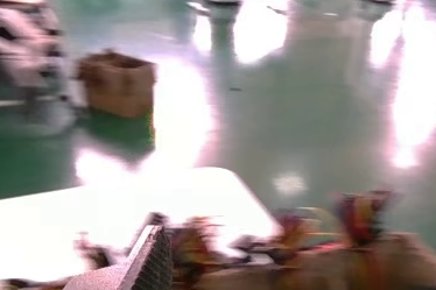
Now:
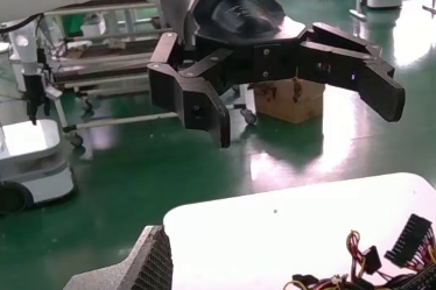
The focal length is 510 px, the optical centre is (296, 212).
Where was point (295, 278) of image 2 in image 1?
[1, 282]
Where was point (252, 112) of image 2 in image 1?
[80, 104]
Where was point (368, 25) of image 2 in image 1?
[211, 19]
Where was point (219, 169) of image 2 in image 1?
[37, 165]
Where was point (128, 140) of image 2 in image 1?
out of view
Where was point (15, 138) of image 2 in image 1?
out of view
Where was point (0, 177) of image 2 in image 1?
out of view
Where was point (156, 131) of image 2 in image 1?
out of view
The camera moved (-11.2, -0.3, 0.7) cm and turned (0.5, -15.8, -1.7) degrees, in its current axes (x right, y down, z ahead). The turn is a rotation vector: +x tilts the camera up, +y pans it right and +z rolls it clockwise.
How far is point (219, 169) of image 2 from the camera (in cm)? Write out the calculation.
Match in image 1: (37, 165)
Lens distortion: small
With the camera's turn undone = (37, 165) rotated by (-0.5, 15.8, 1.7) degrees = (197, 169)
Disparity in x = 197 − 219 = -22 px
Pixels from centre = 197 − 296 = -99 px
Depth = (focal length × move right − pixels from centre × move ahead) / disparity = (510 × (-11.2) − (-99) × 0.7) / (-22) = (-5712 − (-69.3)) / (-22) = -5642.7 / (-22) = 256.5 cm
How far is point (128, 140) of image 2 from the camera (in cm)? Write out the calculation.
Match in image 1: out of view, so can't triangulate
Depth by eye ≈ 289.2 cm
